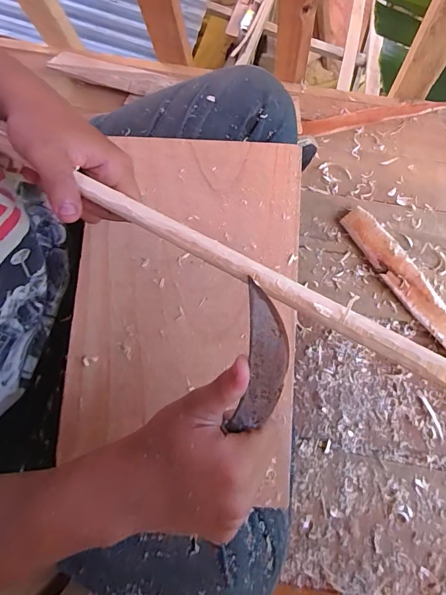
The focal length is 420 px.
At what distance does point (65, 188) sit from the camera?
289mm

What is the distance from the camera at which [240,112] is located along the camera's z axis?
16.57 inches

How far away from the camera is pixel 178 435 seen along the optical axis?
285 mm

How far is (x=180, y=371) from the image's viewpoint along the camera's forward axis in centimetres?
41.0

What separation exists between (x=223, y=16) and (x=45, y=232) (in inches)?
68.71

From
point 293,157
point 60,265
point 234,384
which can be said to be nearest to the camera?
point 234,384

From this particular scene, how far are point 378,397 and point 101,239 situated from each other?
0.425 metres

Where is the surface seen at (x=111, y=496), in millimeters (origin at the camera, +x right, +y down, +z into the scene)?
(-64, 114, 299)

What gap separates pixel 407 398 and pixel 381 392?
3.7cm

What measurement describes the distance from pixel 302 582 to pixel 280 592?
31mm

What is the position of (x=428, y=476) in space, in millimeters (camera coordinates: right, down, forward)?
(275, 226, 580)

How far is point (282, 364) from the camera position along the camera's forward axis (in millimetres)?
261

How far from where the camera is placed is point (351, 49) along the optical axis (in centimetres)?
174.0

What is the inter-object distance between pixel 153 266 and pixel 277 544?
0.913 feet

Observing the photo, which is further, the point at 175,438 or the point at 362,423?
the point at 362,423

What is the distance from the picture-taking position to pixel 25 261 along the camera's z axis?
15.74 inches

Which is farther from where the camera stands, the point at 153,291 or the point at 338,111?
the point at 338,111

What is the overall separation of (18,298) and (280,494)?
29.0 cm

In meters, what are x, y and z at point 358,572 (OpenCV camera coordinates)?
(0.174, 0.328, 0.581)

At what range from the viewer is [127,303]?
420mm

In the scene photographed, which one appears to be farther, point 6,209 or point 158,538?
point 158,538

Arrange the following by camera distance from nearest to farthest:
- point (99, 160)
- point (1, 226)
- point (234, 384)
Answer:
1. point (234, 384)
2. point (99, 160)
3. point (1, 226)

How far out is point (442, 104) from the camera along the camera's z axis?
0.612 metres
